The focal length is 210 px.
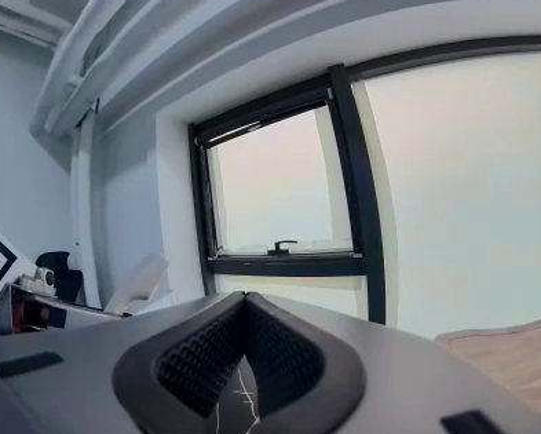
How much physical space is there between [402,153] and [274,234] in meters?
0.73

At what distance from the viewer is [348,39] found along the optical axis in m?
0.63

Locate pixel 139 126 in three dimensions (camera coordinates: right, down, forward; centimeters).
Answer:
(-79.4, -54.6, 104.9)

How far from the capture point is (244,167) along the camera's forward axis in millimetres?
1158

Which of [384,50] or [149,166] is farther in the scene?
[149,166]

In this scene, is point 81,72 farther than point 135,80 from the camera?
Yes

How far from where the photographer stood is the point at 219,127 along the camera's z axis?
1124 millimetres

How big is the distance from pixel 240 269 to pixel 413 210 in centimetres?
90.7

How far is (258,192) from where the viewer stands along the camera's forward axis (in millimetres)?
1132

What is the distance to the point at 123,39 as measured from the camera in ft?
1.96

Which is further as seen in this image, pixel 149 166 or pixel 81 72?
pixel 81 72

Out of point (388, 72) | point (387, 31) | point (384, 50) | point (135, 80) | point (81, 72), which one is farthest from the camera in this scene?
point (81, 72)

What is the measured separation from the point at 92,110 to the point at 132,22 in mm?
907

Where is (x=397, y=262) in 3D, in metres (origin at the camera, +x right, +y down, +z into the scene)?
(0.568, 0.210, 0.871)

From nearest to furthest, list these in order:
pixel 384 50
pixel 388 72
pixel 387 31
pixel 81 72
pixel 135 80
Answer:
pixel 387 31
pixel 384 50
pixel 388 72
pixel 135 80
pixel 81 72

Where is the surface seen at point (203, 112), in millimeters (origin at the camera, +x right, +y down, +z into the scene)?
(-387, -607, 1075)

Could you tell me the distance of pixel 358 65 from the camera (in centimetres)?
79.9

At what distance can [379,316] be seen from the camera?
0.81 metres

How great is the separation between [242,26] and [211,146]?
2.222 ft

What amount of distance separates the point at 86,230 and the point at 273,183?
49.53 inches

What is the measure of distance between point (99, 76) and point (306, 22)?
3.475 ft

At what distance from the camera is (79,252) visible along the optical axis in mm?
1063

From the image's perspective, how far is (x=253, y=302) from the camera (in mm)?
98
